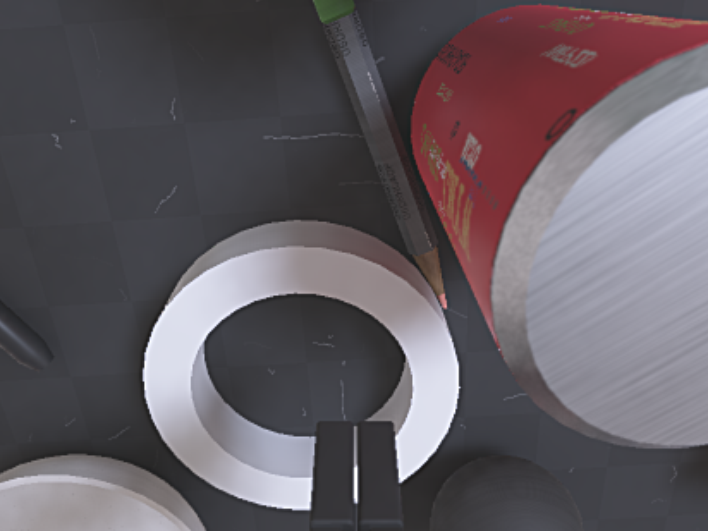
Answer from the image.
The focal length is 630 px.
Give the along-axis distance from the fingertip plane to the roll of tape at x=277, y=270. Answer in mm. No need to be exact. Roughly 60 millimetres
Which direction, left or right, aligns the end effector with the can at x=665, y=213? Right
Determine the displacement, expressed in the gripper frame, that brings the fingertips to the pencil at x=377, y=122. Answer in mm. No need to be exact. Right 6 millimetres, up 61 millimetres and forward 77 millimetres
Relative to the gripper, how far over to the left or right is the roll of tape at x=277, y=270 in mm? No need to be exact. Left 24 millimetres
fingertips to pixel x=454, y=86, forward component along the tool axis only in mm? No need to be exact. Roughly 39 millimetres
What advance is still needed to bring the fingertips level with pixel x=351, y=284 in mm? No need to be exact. Roughly 61 millimetres
